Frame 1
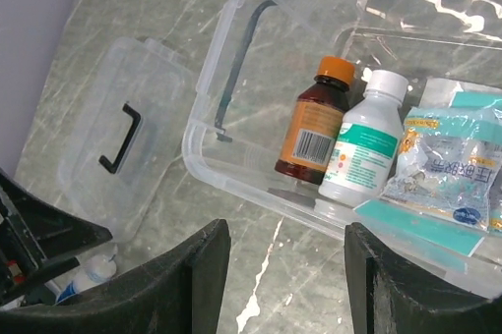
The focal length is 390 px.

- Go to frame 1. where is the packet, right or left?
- right
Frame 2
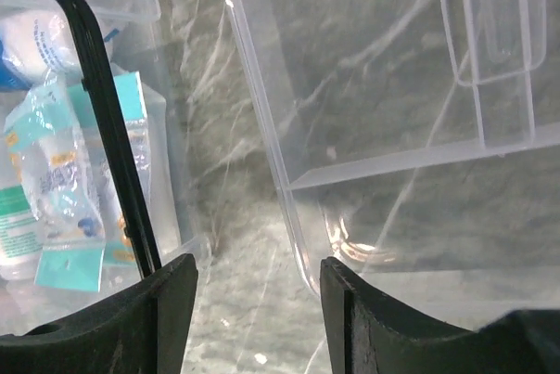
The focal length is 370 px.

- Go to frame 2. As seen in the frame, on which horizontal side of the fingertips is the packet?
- left
